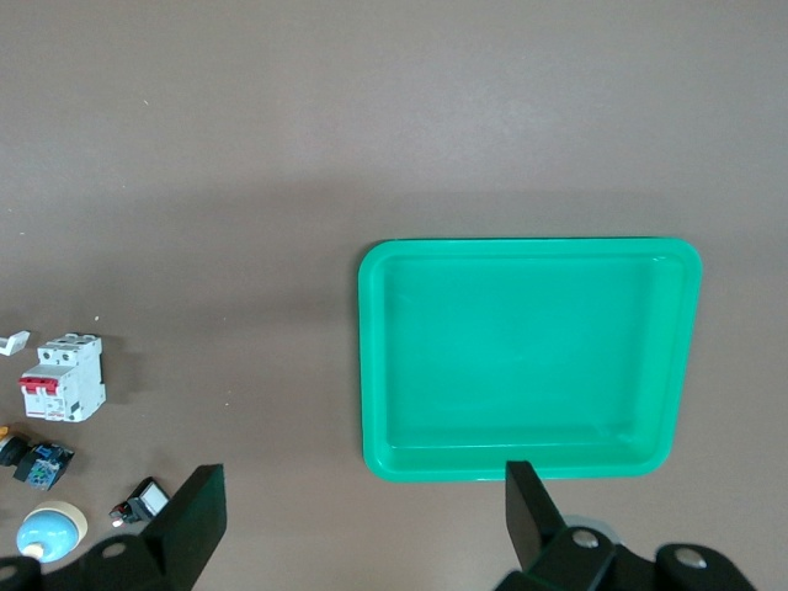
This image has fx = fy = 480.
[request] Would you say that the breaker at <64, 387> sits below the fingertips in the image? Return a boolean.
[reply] False.
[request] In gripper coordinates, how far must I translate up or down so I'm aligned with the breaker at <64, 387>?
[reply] Shift 6 cm down.
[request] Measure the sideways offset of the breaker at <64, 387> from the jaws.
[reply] My estimate is 30 cm to the left.
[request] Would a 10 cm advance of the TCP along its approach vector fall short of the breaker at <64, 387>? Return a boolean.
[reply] true
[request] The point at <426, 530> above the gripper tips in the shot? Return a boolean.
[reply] False.
